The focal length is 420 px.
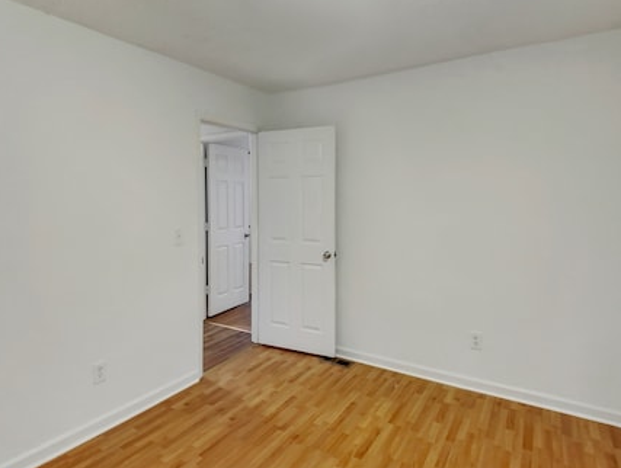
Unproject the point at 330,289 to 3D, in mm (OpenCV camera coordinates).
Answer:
(174, 513, 3724)

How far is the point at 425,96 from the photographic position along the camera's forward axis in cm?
338

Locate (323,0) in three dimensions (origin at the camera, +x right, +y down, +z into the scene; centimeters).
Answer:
(6, -117, 225)

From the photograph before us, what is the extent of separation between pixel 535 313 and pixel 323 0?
94.2 inches

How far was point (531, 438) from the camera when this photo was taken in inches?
98.1

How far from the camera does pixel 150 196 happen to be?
9.40 ft

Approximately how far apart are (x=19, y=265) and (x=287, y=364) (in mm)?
2227

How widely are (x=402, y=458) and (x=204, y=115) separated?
2.77 meters

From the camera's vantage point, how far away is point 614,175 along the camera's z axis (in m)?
2.74

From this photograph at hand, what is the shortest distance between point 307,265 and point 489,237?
1.52 m

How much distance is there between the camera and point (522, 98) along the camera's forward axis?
303 centimetres

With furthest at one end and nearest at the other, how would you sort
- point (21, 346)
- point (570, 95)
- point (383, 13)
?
1. point (570, 95)
2. point (383, 13)
3. point (21, 346)

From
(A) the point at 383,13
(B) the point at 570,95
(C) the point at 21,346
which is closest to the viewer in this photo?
(C) the point at 21,346

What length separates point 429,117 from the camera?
337 centimetres

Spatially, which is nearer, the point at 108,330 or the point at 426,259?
the point at 108,330

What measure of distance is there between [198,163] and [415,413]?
2.40m

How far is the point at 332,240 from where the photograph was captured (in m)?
3.71

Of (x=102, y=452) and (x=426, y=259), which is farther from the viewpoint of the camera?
(x=426, y=259)

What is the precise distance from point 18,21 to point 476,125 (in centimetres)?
288

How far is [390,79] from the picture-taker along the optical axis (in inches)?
139

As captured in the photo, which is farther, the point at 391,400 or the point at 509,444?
the point at 391,400

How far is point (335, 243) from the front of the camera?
3726 millimetres

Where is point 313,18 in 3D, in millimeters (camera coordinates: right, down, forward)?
(7, -1180, 2446)
